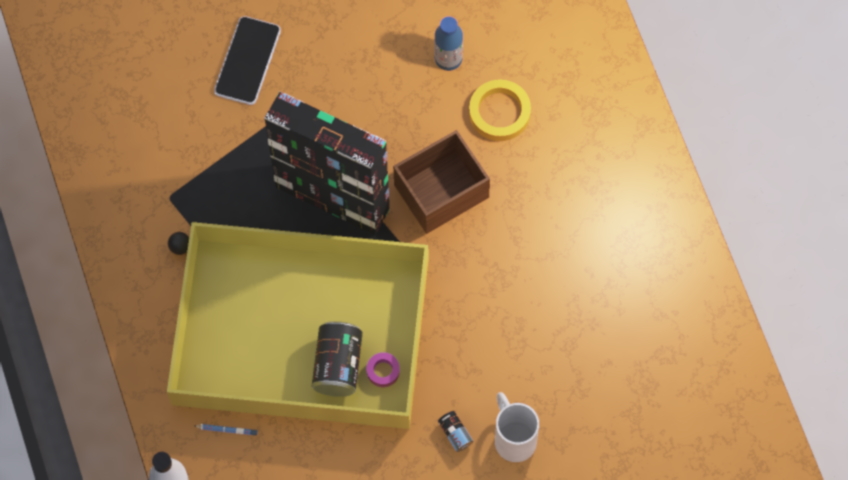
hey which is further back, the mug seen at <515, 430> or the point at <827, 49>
Checking the mug seen at <515, 430> against the point at <827, 49>, the farther from the camera turns out to be the point at <827, 49>.
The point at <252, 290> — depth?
The camera is separated from the point at <252, 290> by 4.23 m.
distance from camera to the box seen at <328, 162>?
The camera is separated from the box seen at <328, 162> by 4.06 m.
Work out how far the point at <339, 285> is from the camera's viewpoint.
The point at <339, 285> is at a depth of 4.23 m.
